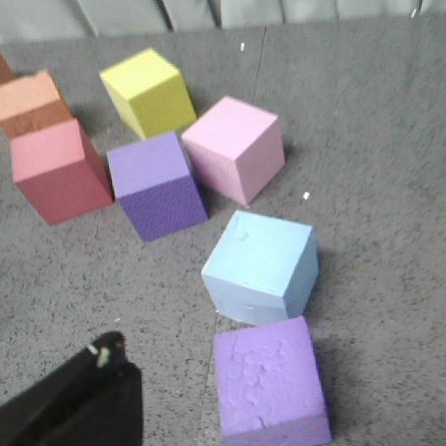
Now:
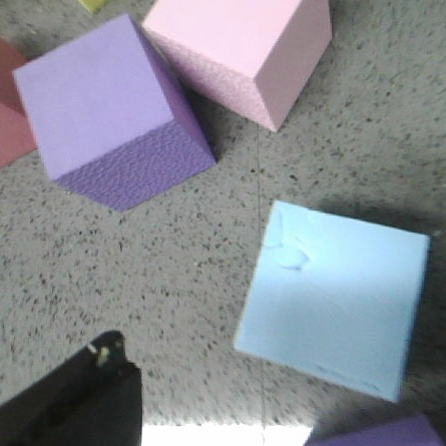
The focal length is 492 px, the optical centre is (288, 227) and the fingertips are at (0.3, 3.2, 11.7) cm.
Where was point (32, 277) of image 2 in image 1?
[77, 274]
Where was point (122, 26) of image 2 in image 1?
[170, 135]
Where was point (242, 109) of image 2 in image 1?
[227, 190]
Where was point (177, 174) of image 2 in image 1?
[184, 219]
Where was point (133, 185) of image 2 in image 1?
[157, 219]
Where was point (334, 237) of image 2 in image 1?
[264, 226]
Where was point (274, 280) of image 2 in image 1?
[228, 244]
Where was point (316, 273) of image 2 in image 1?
[251, 242]
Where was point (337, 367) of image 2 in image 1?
[255, 282]
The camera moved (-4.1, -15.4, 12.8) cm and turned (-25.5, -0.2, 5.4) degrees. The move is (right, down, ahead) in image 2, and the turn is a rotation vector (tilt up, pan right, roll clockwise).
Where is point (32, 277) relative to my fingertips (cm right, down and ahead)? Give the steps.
In image 1: (77, 274)
Lens distortion: small
Without the rotation = (77, 274) rotated by (25.5, 0.2, -5.4) degrees = (63, 69)
Parallax in y = 69 - 277 = -208 px
Pixels from centre = 69 - 227 = -158 px
Depth = (focal length × move down - pixels from centre × move ahead) / parallax = (492 × (-15.4) - (-158) × 12.8) / (-208) = (-7576.8 - (-2022.4)) / (-208) = -5554.4 / (-208) = 26.7 cm
Right of the camera ≈ -13.7 cm
Down from the camera ≈ 2.6 cm
Offset = (right, down, depth) - fingertips = (-13.7, 2.6, 26.7) - (0.3, 3.2, 11.7) = (-14.0, -0.6, 15.0) cm
Would the fingertips close on that exact spot? no
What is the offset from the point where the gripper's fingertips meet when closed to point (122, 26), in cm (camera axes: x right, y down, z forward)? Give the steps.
In image 1: (170, 135)
Lens distortion: small
Without the rotation = (170, 135) rotated by (25.5, 0.2, -5.4) degrees = (126, -115)
Parallax in y = -115 - 26 = -141 px
Pixels from centre = -115 - 227 = -342 px
Depth = (focal length × move down - pixels from centre × move ahead) / parallax = (492 × (-15.4) - (-342) × 12.8) / (-141) = (-7576.8 - (-4377.6)) / (-141) = -3199.2 / (-141) = 22.7 cm
Right of the camera = (x - centre x) × depth / focal length = (122 - 288) × 22.7 / 492 = -7.7 cm
Down from the camera = (y - centre y) × depth / focal length = (26 - 227) × 22.7 / 492 = -9.3 cm
Offset = (right, down, depth) - fingertips = (-7.7, -9.3, 22.7) - (0.3, 3.2, 11.7) = (-8.0, -12.5, 11.0) cm
Would the fingertips close on that exact spot? no
